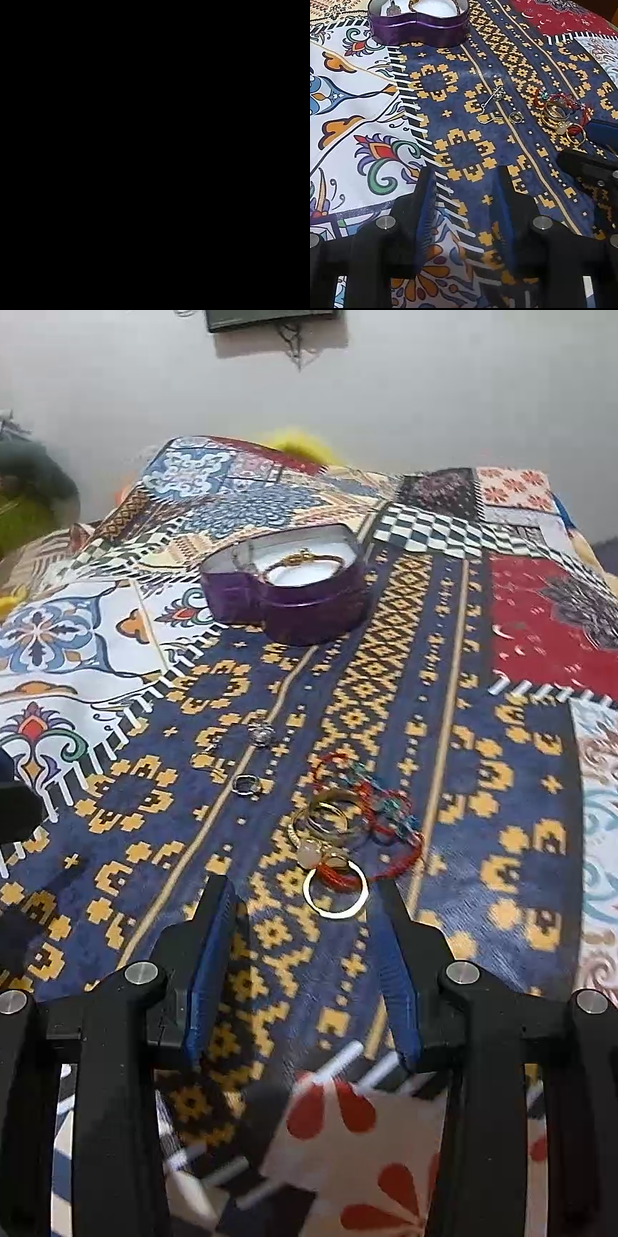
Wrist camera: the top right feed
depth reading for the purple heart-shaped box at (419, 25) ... 0.207 metres
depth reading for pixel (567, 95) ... 0.204 metres
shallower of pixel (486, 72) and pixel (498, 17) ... pixel (486, 72)
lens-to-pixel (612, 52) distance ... 0.240 metres
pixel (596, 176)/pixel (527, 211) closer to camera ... pixel (527, 211)
